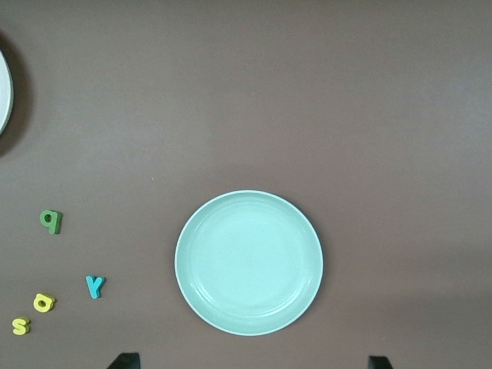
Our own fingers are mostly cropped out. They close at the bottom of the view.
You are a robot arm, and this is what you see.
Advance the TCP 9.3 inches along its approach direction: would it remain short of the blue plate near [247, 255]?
yes
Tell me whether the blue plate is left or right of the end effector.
left
